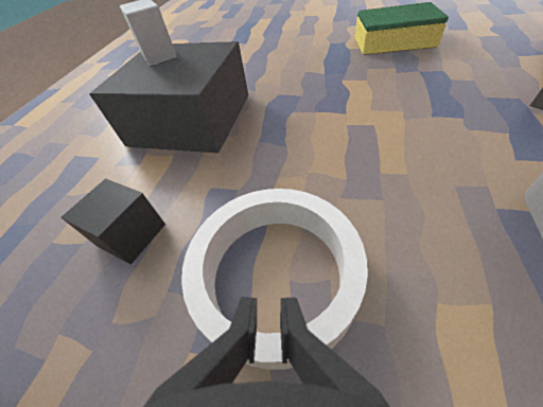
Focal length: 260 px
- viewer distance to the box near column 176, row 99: 20.2 cm.
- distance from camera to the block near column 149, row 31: 22.0 cm.
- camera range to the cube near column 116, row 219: 15.5 cm.
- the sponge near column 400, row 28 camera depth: 30.6 cm.
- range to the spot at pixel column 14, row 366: 14.3 cm.
